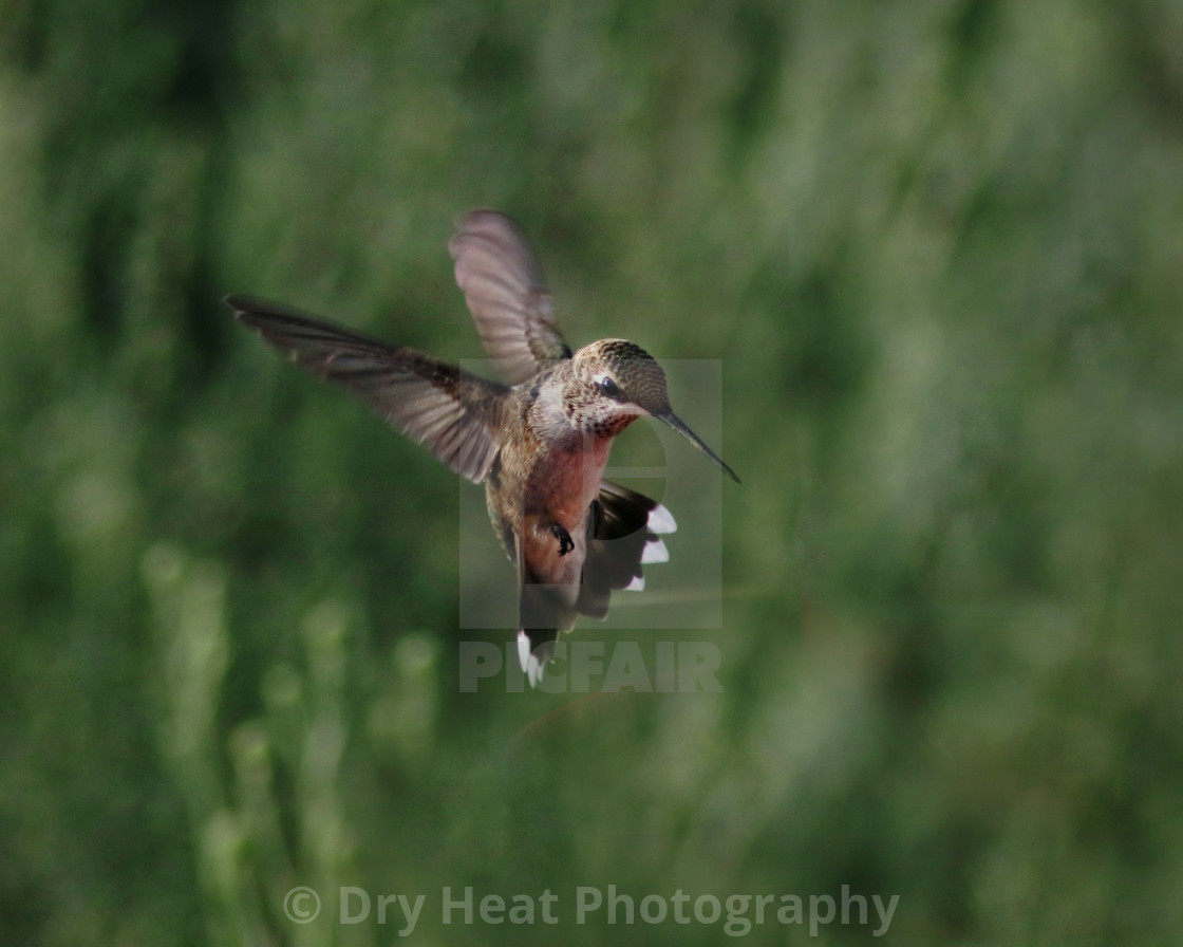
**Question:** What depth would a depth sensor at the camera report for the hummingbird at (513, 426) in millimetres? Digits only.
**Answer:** 282

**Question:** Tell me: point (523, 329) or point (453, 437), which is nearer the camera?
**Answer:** point (453, 437)

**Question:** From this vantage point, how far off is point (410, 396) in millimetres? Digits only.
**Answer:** 269

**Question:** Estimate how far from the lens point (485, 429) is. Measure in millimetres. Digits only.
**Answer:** 285

